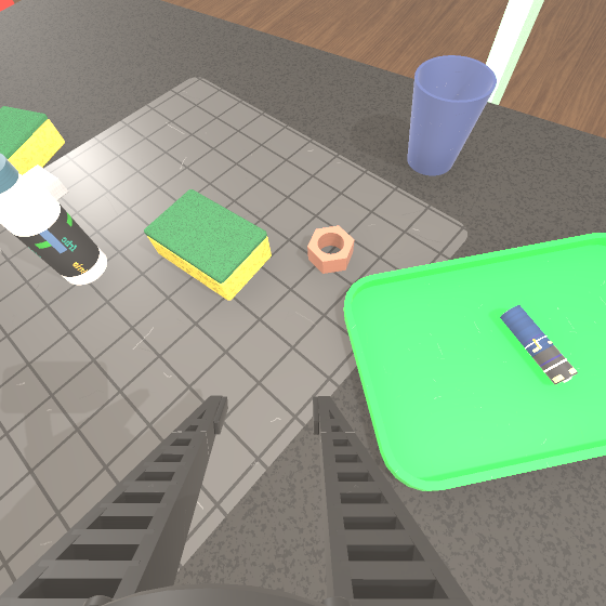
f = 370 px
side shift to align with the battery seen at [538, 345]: 0.196 m to the right
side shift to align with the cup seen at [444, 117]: 0.141 m to the right
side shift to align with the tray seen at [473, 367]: 0.151 m to the right
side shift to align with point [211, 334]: 0.069 m to the left
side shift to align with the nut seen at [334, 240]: 0.043 m to the right
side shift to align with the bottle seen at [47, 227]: 0.194 m to the left
